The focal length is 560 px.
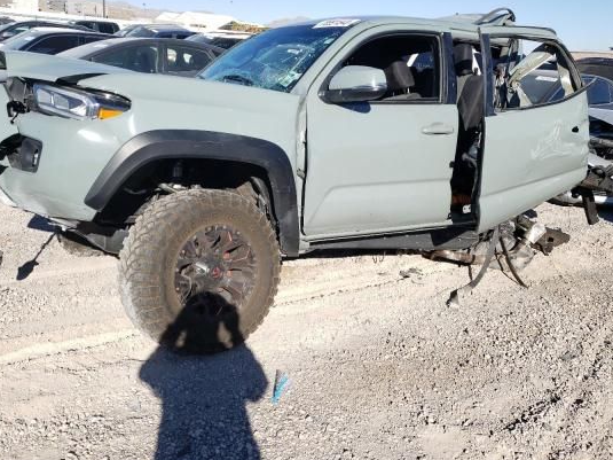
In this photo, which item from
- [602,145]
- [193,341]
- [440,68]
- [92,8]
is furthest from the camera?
[92,8]

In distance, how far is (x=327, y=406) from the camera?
290 cm

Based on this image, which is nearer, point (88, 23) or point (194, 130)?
point (194, 130)

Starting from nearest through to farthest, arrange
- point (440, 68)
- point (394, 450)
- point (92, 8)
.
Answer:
point (394, 450) → point (440, 68) → point (92, 8)

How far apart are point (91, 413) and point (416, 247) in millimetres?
2422

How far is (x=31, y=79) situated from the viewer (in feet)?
9.69

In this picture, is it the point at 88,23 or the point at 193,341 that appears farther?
the point at 88,23

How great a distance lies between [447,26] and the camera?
12.6ft

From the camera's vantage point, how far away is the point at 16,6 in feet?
152

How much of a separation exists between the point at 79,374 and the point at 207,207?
3.70 ft

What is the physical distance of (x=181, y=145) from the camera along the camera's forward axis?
2.84m

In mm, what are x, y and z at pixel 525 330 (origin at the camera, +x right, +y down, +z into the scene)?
(1484, 683, 3848)

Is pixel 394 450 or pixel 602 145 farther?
pixel 602 145

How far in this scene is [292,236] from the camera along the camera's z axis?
11.0 feet

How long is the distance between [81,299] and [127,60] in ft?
17.3

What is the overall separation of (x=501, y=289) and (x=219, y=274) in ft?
8.10

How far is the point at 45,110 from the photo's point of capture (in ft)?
9.38

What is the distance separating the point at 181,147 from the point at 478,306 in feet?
8.35

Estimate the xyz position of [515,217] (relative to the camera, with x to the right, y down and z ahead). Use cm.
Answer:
(173, -11, 467)

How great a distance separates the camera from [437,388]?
123 inches

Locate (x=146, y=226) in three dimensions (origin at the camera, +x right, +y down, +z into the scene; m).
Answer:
(-0.84, -0.02, 2.97)

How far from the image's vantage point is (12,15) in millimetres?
22337

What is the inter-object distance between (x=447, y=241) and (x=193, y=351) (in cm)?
211
